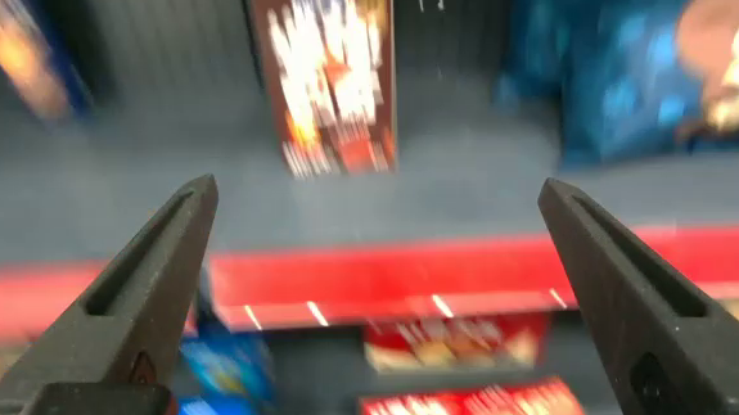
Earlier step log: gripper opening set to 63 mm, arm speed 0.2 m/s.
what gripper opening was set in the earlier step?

63 mm

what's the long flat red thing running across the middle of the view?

front edge of a shelf

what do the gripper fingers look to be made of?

dark grey plastic or metal

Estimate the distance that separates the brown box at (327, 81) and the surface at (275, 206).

roughly 0.092 m

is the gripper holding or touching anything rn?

No, the jaws are open with nothing between them.

